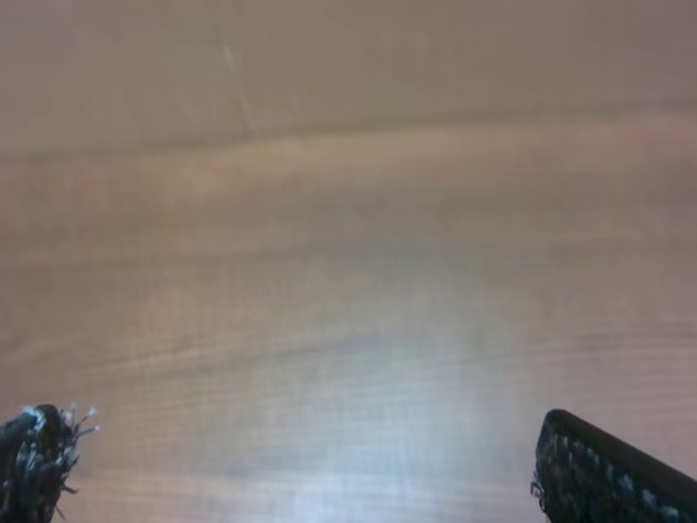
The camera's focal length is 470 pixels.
The 3D distance between the point at (559, 317) and the point at (491, 77) comes to 10.1in.
The z-distance from the camera to the point at (491, 77) is 19.8in.
The vector from the point at (453, 191) to the point at (477, 172) has a length of 1.4in.
As for the point at (400, 260) and the point at (411, 465), the farther away is the point at (400, 260).
Relative to the camera, the point at (559, 317) sits at a depth of 16.8in.
From the viewpoint of this photo, the point at (477, 172) is 20.1in away.
The distance between the lens and the point at (250, 175) is 21.0in.
